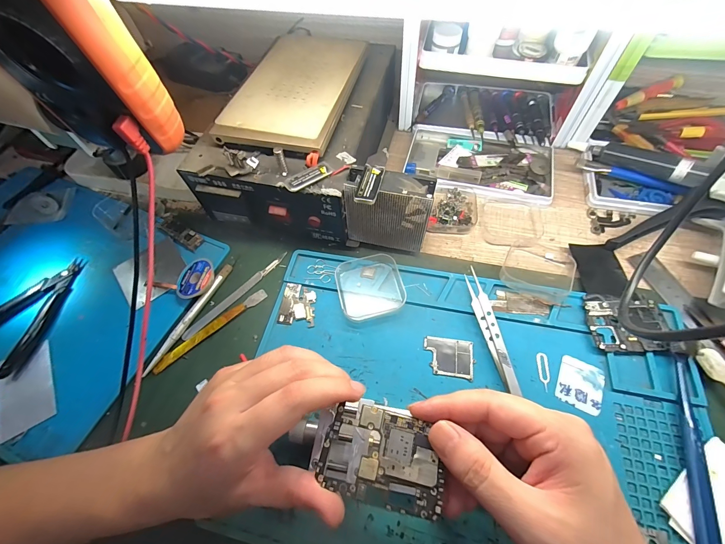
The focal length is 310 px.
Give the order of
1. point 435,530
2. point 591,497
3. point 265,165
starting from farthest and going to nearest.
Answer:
point 265,165, point 435,530, point 591,497

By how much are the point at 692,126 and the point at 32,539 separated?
0.716 m

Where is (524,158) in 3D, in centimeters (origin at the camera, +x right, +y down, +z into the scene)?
(20.7, -14.5, 40.2)

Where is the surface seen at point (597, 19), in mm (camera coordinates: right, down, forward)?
(232, -249, 310)

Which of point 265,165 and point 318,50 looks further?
point 318,50

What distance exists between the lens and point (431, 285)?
322 mm

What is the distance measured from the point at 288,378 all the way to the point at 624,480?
26.1 centimetres

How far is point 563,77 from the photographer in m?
0.347

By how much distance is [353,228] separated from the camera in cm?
33.0

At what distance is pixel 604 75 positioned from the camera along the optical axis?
328 millimetres

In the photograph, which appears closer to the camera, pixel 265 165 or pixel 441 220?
pixel 265 165

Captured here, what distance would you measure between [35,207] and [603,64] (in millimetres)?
666

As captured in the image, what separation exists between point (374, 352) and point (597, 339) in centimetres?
20.1

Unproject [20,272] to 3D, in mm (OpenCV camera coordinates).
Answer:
(-386, 1, 355)

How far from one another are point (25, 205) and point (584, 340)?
65.2cm

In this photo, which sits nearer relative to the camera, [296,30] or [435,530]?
[435,530]

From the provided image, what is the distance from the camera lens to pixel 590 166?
0.371 metres

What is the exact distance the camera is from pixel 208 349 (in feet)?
0.998

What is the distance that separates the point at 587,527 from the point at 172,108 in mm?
344

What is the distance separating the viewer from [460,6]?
33.6 cm

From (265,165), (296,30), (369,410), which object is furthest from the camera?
(296,30)

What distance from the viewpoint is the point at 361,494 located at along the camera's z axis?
6.72 inches

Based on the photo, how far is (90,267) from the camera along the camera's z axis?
0.355 m
